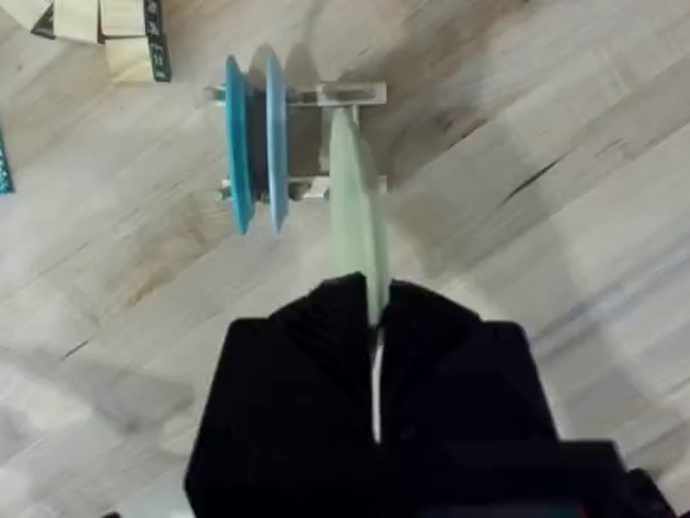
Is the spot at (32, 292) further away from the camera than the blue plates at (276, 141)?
Yes
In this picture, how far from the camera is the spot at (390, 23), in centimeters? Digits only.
38.4
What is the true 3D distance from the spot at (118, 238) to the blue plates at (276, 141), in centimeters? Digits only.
18.6
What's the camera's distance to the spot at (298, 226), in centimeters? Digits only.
42.6
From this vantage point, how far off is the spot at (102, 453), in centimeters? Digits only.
48.7
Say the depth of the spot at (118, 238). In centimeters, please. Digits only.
43.5
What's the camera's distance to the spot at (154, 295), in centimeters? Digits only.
44.6
